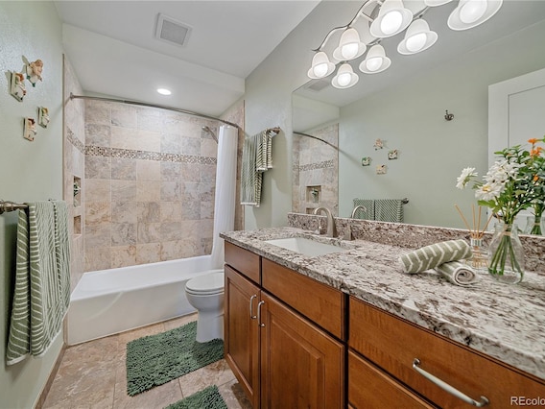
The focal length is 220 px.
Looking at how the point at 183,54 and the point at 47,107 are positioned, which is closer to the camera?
the point at 47,107

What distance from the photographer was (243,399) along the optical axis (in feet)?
4.03

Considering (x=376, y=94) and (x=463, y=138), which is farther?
(x=376, y=94)

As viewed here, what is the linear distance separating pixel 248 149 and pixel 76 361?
83.4 inches

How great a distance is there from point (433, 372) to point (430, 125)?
965 mm

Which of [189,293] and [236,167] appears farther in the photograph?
[236,167]

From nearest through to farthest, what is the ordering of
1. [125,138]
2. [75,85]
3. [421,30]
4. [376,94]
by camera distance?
[421,30] < [376,94] < [75,85] < [125,138]

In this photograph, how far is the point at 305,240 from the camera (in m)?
1.38

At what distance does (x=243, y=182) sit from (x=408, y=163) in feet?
4.84

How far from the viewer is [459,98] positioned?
91cm

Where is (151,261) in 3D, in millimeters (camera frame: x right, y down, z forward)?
(-1529, 714, 2657)

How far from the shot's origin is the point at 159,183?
8.94 feet

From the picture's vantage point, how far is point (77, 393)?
4.05 feet

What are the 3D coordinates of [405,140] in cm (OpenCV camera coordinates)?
(65, -31, 108)

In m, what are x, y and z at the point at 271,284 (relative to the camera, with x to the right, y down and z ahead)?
(-0.01, 0.35, 0.94)

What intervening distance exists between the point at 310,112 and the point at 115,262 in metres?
2.64

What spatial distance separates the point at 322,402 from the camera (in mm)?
687

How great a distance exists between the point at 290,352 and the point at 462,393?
0.54m

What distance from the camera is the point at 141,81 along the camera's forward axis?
211 cm

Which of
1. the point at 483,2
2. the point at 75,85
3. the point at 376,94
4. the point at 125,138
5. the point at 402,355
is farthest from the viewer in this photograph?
the point at 125,138

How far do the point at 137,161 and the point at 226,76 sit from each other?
4.81 feet

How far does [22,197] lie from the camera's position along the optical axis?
977 millimetres

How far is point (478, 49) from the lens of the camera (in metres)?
0.86
